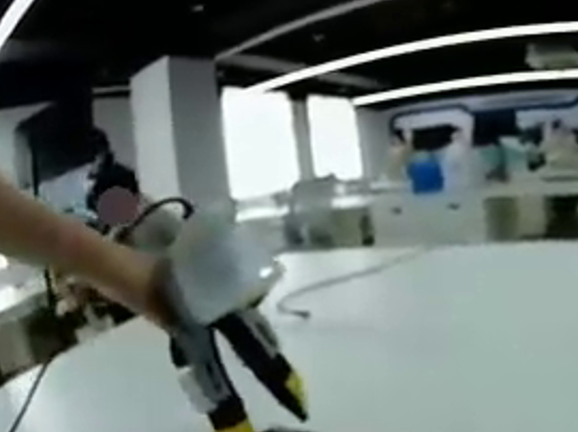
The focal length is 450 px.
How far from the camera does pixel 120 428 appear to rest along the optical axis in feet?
1.54

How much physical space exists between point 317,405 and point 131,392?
11.35 inches

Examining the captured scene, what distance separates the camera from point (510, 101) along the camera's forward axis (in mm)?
4793

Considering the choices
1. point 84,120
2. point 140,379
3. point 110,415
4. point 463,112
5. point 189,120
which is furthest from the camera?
point 463,112

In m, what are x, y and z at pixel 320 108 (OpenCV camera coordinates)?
(0.322, -1.327, 5.503)

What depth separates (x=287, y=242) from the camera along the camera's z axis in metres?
3.21

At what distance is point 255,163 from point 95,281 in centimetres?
502.8

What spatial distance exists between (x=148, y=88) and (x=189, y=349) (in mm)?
4224

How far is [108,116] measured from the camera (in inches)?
173.86

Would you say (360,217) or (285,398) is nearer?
(285,398)

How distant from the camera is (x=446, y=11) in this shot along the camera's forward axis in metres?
4.13

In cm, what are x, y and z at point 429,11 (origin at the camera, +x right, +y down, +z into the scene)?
(124.2, -213.2, 415.3)

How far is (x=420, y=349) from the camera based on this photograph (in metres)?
0.52

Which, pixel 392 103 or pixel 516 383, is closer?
pixel 516 383

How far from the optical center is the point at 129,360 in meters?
0.71

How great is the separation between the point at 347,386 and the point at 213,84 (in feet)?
14.16

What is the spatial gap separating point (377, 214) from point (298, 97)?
3089 mm

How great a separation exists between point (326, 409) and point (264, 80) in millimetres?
5408

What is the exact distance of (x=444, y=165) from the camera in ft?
11.28

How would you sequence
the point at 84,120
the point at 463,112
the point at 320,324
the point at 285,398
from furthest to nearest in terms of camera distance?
the point at 463,112
the point at 84,120
the point at 320,324
the point at 285,398

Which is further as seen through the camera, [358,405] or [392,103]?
[392,103]

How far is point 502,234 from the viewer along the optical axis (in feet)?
9.42

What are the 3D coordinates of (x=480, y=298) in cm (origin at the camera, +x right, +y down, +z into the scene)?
(29.9, 12.8, 65.7)
